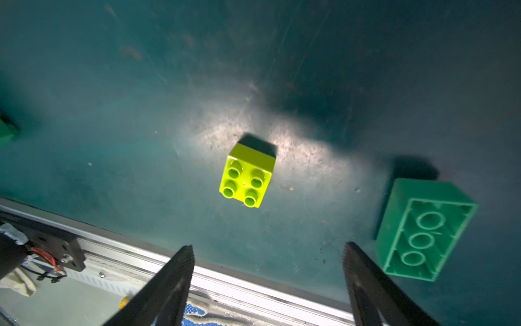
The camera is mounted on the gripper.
<question>Which way, left or right, should you tell someone standing behind the camera and facing the same way to turn so the dark green lego at (423,231) is straight ahead?</question>
<answer>right</answer>
<question>To wedge a folded napkin into the gap between the dark green lego at (423,231) and the small lime lego at (246,179), which side of the dark green lego at (423,231) should it go against, from the camera's view: right or left?</question>
<answer>left</answer>
<question>Rejecting the object shown higher in the frame, which of the dark green lego at (423,231) or the small lime lego at (246,179) would be chosen?</question>
<answer>the dark green lego</answer>
